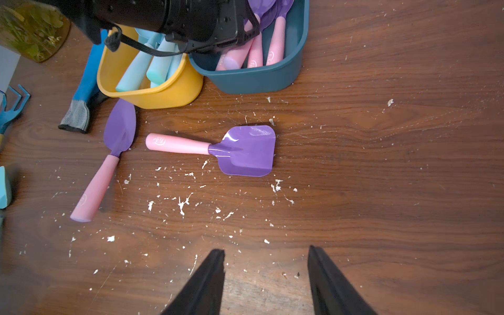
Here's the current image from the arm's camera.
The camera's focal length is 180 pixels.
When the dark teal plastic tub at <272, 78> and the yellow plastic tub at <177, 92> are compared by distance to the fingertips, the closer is the dark teal plastic tub.
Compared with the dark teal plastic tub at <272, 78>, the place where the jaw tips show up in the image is lower.
